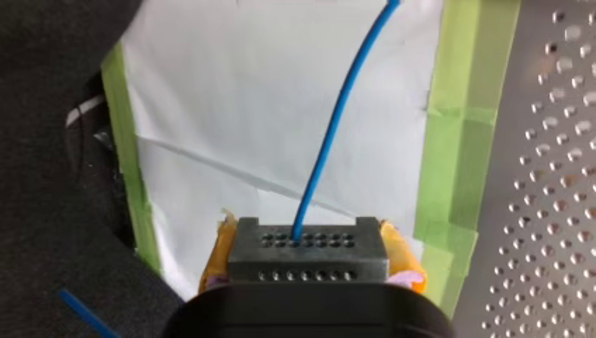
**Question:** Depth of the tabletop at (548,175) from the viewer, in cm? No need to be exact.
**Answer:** ~31 centimeters

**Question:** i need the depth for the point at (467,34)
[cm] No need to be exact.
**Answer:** ~30 centimeters

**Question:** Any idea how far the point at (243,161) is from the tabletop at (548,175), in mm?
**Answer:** ~290 millimeters

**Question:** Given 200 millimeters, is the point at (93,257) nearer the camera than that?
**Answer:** no

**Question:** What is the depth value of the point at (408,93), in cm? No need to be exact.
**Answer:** ~34 centimeters

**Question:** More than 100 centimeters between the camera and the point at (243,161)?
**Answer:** no

